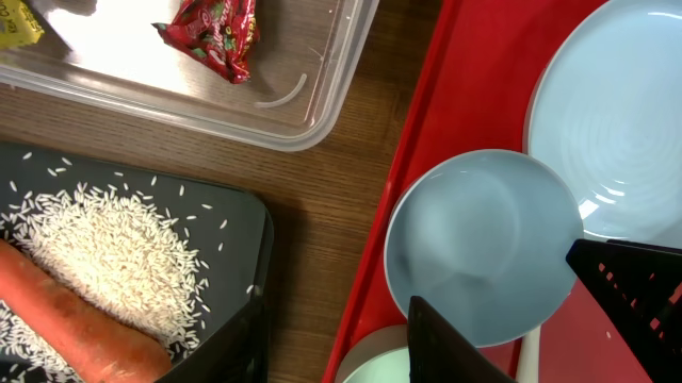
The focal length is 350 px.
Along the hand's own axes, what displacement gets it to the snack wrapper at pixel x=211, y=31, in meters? Shift 0.068 meters to the left, 0.069 meters up and 0.130 meters forward.
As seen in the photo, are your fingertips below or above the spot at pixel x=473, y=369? The fingertips appear above the spot at pixel x=473, y=369 in the photo.
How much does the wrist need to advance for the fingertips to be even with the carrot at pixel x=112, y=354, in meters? About 0.073 meters, forward only.
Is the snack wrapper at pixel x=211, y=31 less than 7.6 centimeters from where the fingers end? no
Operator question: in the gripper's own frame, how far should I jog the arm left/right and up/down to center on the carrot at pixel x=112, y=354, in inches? To center the carrot at pixel x=112, y=354 on the tool axis, the gripper moves 5.5 inches to the left and 4.3 inches down.
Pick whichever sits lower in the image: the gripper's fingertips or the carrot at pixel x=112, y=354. The carrot at pixel x=112, y=354 is lower in the image.
